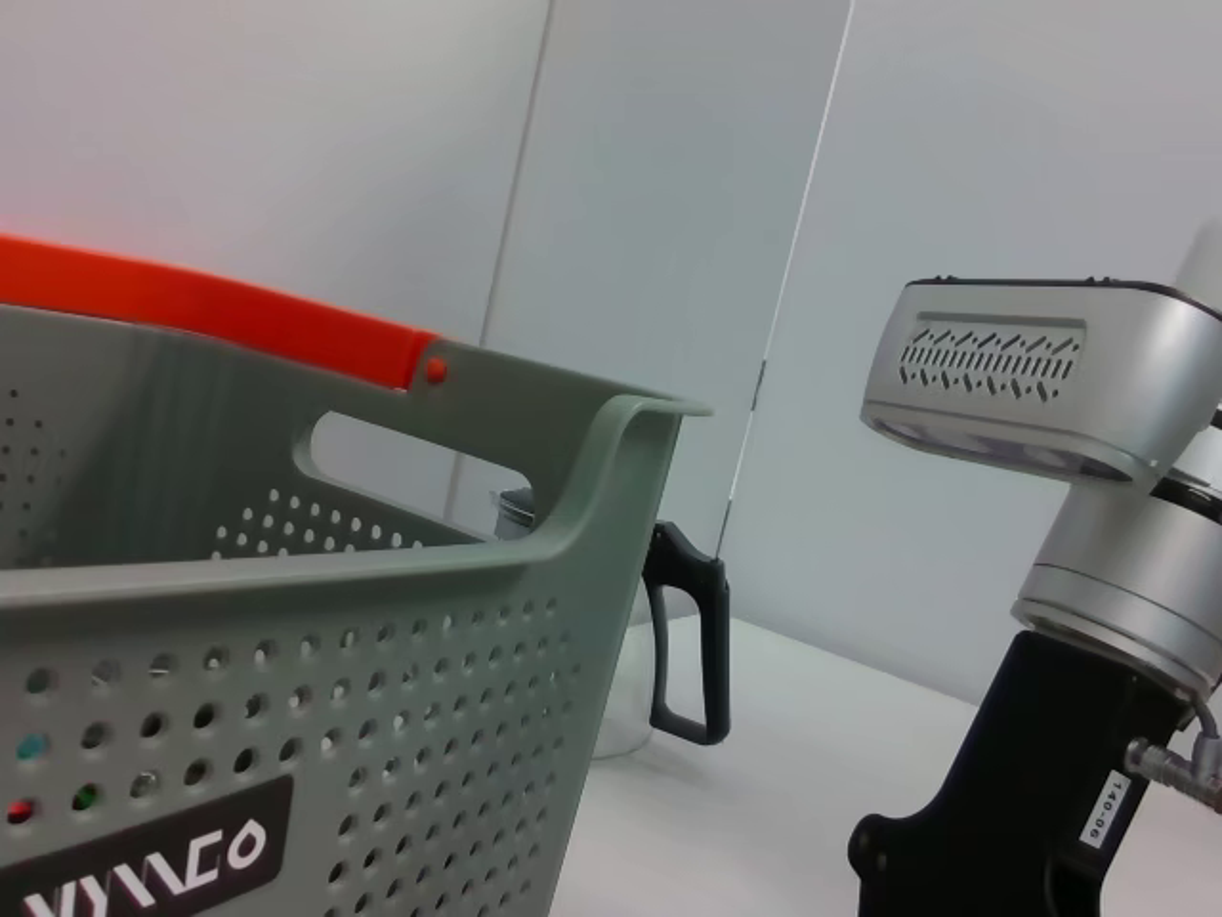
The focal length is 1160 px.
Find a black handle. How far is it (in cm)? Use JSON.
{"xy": [676, 564], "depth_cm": 56.5}
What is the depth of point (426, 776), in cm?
25.8
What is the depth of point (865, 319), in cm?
90.9
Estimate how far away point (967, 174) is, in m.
0.869
